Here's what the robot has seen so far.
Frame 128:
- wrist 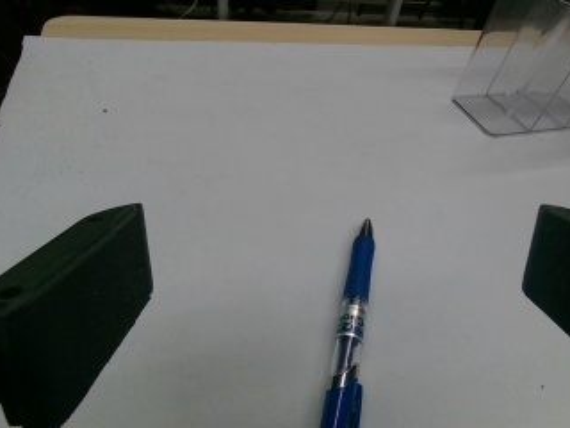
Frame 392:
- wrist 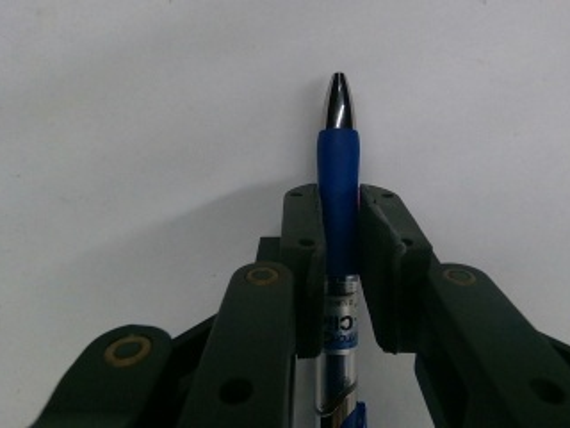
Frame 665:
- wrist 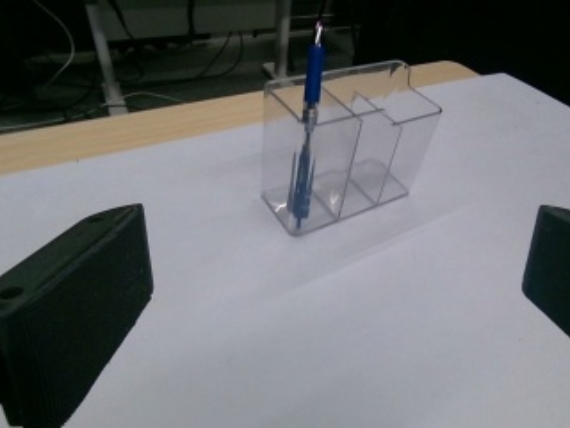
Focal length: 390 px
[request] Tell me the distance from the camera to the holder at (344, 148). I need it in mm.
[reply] 265
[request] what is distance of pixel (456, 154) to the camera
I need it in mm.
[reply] 406
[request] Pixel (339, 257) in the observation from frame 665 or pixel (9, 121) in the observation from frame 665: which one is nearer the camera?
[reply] pixel (339, 257) in the observation from frame 665
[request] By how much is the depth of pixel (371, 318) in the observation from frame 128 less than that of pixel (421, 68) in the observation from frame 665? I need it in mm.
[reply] 426
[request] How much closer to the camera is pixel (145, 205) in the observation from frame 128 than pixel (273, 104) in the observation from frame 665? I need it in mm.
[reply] 48
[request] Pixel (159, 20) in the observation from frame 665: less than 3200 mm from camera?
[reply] Yes.
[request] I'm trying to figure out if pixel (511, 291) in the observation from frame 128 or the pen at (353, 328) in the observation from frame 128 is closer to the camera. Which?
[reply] pen at (353, 328) in the observation from frame 128
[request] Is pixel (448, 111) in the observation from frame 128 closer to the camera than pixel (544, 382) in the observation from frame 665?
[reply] No.
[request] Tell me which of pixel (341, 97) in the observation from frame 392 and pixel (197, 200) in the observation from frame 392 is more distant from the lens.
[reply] pixel (197, 200) in the observation from frame 392
